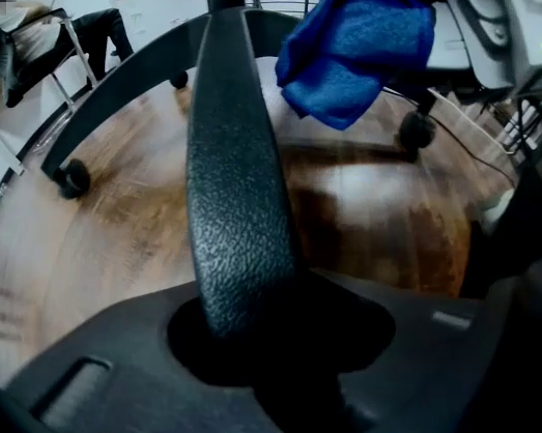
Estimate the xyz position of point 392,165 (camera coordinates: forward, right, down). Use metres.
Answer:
(0.189, 0.183, -0.073)

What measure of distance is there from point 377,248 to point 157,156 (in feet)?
1.063

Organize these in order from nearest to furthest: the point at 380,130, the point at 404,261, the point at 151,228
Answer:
the point at 404,261 → the point at 151,228 → the point at 380,130

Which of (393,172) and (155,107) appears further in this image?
(155,107)

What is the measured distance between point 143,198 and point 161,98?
0.357 meters

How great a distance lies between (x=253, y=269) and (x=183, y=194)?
148 millimetres

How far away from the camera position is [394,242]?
0.144 meters

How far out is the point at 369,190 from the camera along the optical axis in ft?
0.563

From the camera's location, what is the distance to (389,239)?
145mm

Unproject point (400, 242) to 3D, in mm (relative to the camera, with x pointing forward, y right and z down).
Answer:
(143, 142, 34)

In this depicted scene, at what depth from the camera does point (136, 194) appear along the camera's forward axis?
177mm

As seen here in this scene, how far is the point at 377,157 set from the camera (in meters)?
0.195

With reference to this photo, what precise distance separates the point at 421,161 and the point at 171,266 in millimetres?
389

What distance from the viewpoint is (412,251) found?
13.8 centimetres

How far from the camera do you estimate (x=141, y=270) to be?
0.137 meters

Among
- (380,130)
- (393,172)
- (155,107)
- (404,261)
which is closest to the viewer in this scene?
(404,261)

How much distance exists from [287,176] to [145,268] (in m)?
0.189

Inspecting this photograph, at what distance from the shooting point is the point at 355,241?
14.7 cm

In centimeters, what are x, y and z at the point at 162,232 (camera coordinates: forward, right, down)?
(15.5, -12.0, 2.0)

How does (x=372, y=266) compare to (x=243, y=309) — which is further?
(x=372, y=266)

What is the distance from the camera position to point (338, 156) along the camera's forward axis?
0.195 meters

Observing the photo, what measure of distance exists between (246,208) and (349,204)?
133 millimetres

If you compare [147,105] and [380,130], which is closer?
[380,130]
